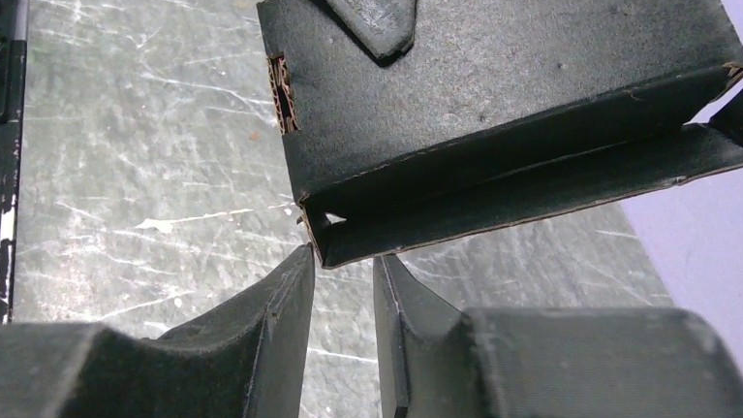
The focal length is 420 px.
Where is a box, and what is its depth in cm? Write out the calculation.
Position in the image: (510, 128)
Edge pixels: (283, 134), (732, 29)
Size in the image = sqrt((732 - 283)^2 + (134 - 29)^2) = 461 px
Real size: about 12.8 cm
Depth = focal length * real size / size in the image = 420 * 12.8 / 461 = 11.7 cm
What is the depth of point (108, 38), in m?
0.512
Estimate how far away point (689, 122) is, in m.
0.127
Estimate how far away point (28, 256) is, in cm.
38.5
